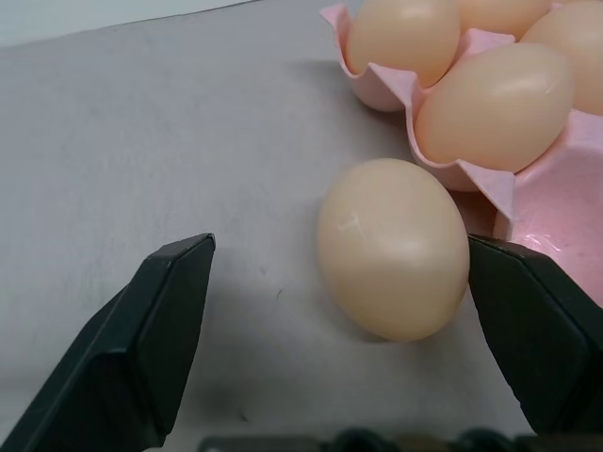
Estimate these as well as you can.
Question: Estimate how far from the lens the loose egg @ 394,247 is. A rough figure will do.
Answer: 3 inches

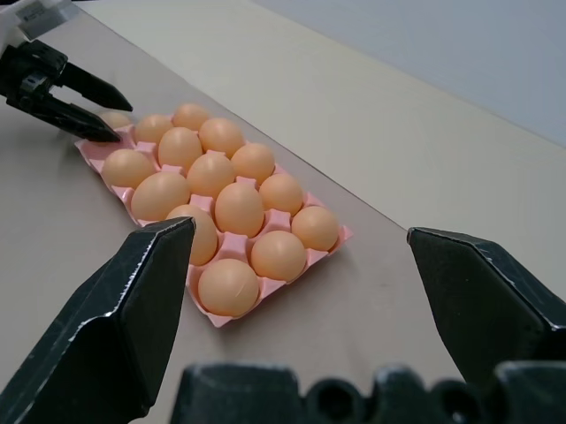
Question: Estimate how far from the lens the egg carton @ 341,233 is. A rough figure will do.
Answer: 11 inches

